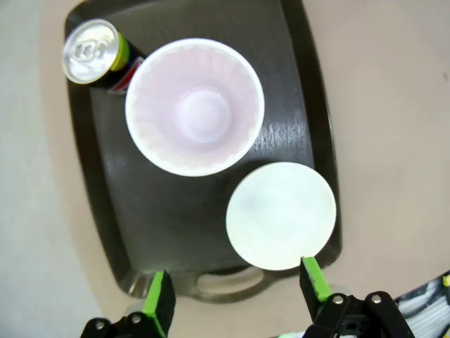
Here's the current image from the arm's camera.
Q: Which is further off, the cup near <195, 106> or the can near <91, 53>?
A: the cup
